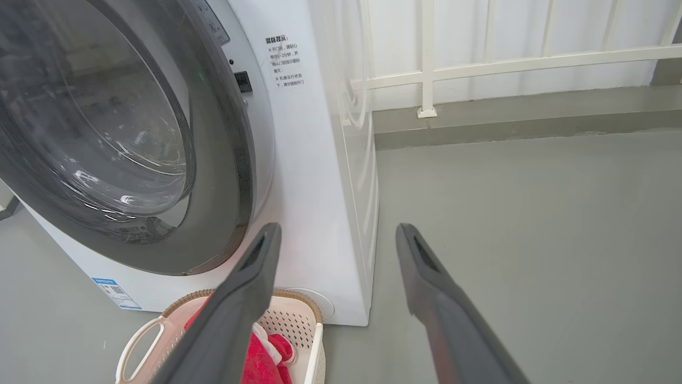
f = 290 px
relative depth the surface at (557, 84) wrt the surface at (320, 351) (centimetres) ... 70.7
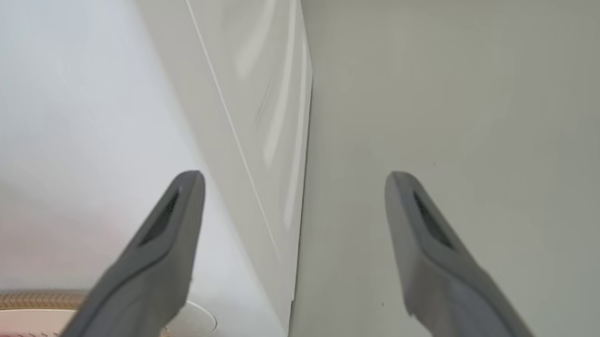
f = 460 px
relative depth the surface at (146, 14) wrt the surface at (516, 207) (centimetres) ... -32.7
